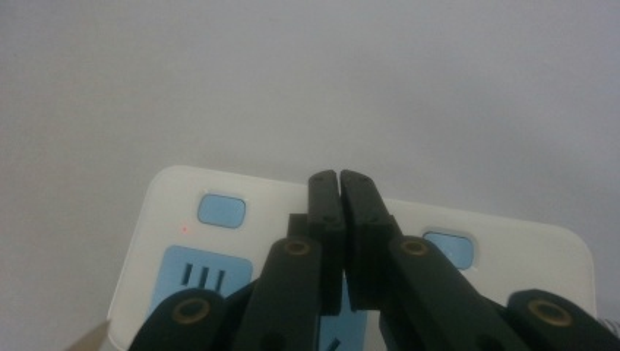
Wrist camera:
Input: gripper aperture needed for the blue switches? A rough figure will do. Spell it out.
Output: One centimetre
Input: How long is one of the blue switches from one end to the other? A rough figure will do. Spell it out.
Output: Two centimetres
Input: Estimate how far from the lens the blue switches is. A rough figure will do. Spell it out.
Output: Twelve centimetres
